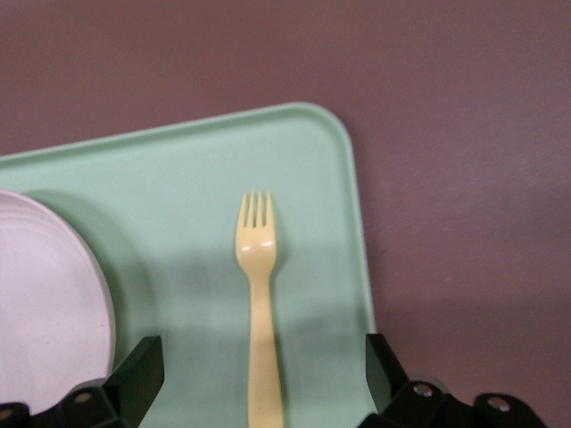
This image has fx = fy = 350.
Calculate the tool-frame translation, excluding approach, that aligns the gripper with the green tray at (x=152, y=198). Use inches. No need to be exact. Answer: left by 3, then up by 2
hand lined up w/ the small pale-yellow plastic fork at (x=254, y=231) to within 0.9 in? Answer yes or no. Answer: no
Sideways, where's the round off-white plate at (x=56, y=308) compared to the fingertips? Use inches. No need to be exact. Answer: left by 6
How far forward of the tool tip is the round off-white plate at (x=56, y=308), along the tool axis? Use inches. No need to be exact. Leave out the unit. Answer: 3
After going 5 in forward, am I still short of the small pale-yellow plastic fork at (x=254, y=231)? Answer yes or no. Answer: no
